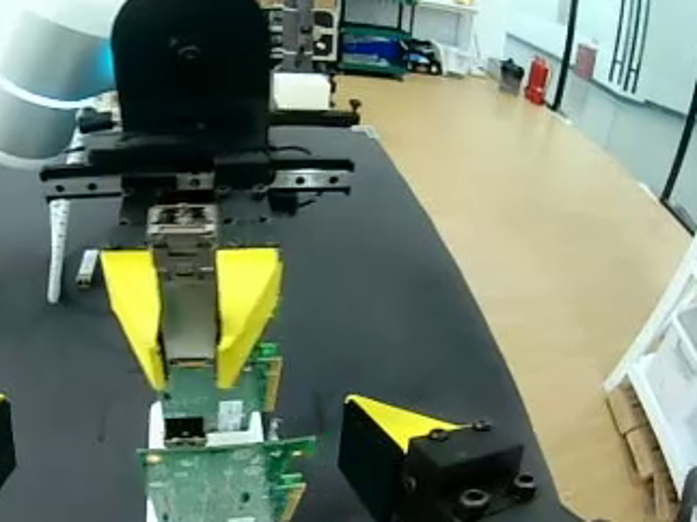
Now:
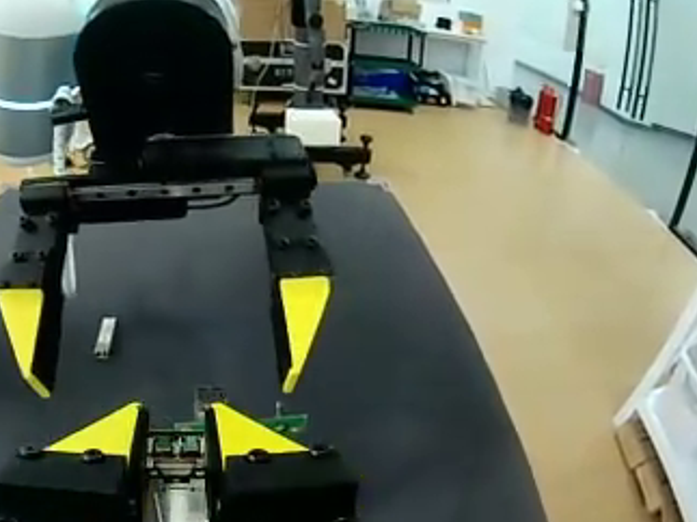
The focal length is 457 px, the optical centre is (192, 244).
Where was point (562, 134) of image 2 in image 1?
[553, 105]
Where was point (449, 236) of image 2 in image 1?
[439, 199]
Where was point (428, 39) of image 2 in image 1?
[419, 9]
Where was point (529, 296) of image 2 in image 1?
[520, 260]
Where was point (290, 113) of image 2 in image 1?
[278, 77]
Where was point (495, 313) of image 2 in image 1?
[485, 276]
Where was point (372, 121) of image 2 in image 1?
[361, 88]
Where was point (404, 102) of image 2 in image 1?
[394, 70]
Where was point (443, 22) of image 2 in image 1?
out of view
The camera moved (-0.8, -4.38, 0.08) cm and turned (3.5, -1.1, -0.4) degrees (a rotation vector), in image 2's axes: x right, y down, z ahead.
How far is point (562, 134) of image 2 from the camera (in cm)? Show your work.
Same point in image 1: (553, 105)
Lens distortion: too large to triangulate
Estimated depth ≈ 308.6 cm
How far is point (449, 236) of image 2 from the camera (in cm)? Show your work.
Same point in image 1: (439, 199)
Lens distortion: too large to triangulate
Estimated depth ≈ 187.1 cm
